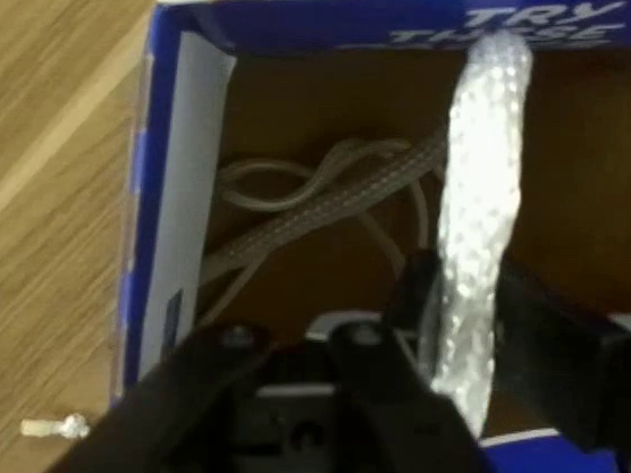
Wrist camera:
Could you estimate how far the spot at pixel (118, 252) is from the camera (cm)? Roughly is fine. 40 centimetres
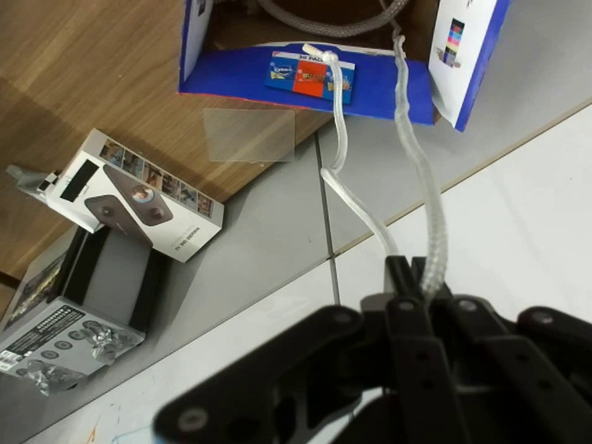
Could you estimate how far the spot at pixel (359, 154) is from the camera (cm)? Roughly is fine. 63 centimetres
